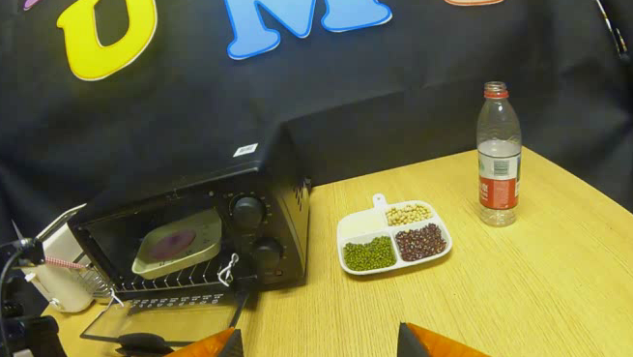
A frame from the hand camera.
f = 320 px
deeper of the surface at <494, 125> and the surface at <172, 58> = surface at <172, 58>
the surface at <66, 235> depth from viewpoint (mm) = 442
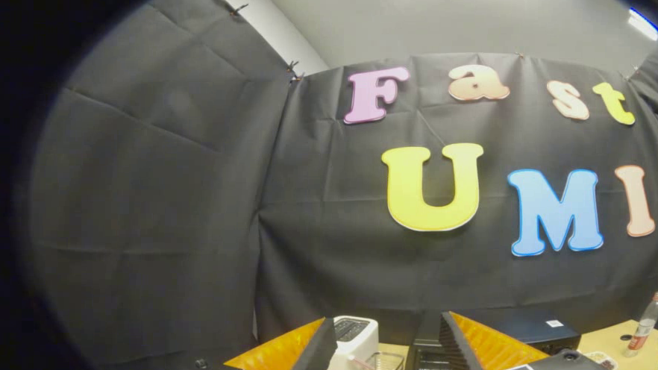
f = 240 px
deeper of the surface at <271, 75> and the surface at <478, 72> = surface at <271, 75>
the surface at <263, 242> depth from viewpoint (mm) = 933
